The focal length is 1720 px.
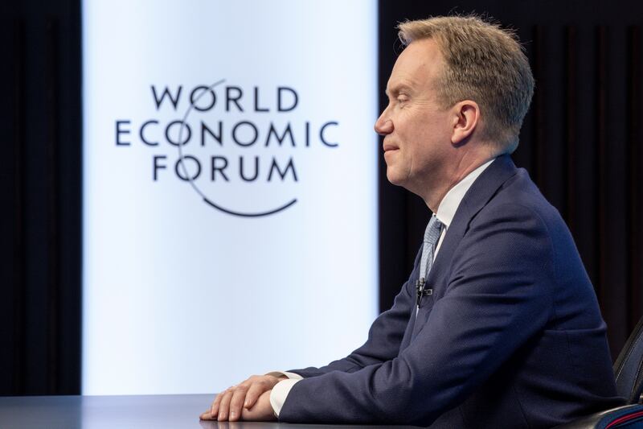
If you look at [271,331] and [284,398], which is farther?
[271,331]

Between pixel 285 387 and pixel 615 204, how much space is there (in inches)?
267

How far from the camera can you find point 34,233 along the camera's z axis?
28.9 ft

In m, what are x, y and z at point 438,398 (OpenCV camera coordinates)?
(0.19, 0.30, 2.78)

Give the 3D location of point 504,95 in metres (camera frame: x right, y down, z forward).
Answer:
(0.37, -0.24, 3.53)

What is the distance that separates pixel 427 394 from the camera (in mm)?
2768

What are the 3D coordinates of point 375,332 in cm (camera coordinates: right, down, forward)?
(12, 26, 384)

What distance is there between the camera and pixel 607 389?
305 cm

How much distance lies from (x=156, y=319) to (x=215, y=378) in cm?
44

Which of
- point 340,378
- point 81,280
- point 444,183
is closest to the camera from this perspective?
point 340,378

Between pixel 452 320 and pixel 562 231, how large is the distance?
359 millimetres

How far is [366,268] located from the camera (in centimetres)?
915

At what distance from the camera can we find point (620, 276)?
9.47 meters

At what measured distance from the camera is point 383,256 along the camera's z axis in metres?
9.10

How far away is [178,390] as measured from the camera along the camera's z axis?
29.1 ft

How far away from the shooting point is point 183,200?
9016 millimetres

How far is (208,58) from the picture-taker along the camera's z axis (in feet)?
29.9

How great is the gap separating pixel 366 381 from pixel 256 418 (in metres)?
0.24

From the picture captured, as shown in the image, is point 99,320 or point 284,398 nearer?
point 284,398

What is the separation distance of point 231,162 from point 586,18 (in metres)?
2.16

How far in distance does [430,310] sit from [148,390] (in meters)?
5.82

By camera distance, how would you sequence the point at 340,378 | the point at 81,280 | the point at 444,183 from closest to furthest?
the point at 340,378 → the point at 444,183 → the point at 81,280

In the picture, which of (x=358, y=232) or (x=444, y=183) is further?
(x=358, y=232)
